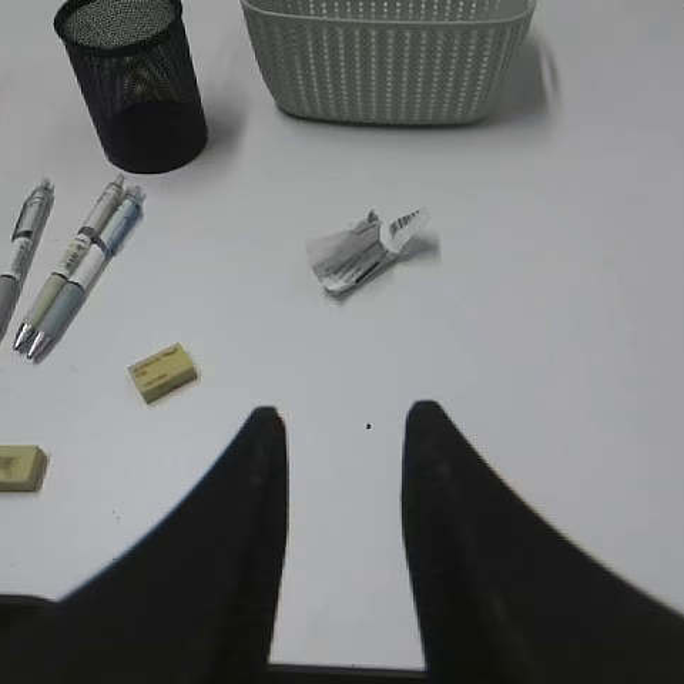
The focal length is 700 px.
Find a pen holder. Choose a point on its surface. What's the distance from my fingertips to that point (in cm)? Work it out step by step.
Where the fingertips would meet: at (347, 463), depth ≈ 12.1 cm
Pen holder: at (128, 53), depth ≈ 42.3 cm
Forward = object depth − fingertip depth = 42.3 − 12.1 = 30.2 cm
Right of the fingertips ≈ -13.4 cm
Down from the fingertips ≈ -18.4 cm
Straight-line distance = √(forward² + right² + down²) = √(30.2² + (-13.4)² + (-18.4)²) = 37.8 cm
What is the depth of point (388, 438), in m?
0.363
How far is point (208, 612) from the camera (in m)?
0.065
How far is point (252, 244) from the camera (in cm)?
44.7
